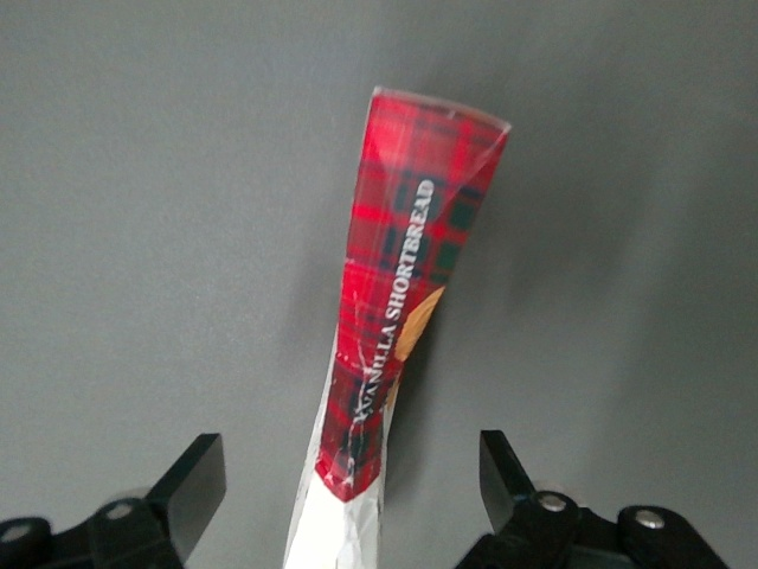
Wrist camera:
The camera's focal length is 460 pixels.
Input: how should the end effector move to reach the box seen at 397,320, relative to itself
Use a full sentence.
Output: The TCP reaches the box seen at 397,320 after a tool-frame translation of 1.6 cm right, 5.1 cm up and 3.4 cm back.
